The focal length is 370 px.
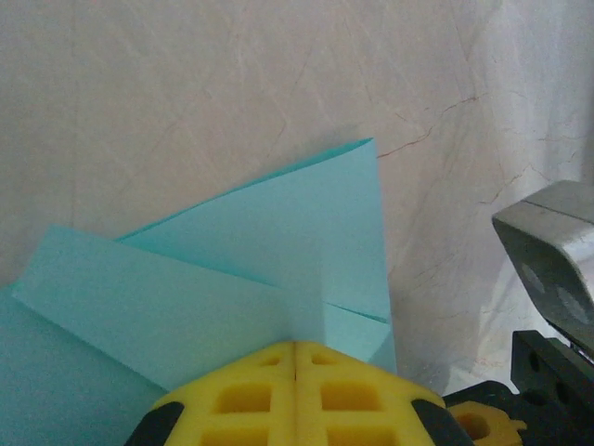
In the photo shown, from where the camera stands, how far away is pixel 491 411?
0.11m

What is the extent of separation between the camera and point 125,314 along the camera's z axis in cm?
6.5

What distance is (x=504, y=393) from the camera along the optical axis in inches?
4.73

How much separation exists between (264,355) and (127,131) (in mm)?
54

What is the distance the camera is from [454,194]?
0.14 meters

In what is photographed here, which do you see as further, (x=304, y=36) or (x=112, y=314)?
(x=304, y=36)

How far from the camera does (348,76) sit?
9.5cm

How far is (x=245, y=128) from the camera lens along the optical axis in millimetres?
76

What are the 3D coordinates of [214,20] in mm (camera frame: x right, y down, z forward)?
(-15, -38, 68)

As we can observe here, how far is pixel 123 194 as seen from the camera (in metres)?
0.06

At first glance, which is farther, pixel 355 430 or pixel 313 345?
pixel 313 345

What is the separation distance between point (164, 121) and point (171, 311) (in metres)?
0.04

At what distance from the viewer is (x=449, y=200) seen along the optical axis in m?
0.14

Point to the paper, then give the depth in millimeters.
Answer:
[277,242], 87 millimeters

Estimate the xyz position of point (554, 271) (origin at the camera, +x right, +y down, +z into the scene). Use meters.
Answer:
(0.065, 0.012, 0.089)

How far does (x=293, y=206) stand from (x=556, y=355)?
10.9cm

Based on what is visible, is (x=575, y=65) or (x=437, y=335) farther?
(x=575, y=65)

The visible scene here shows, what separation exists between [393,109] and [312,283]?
2.29 inches
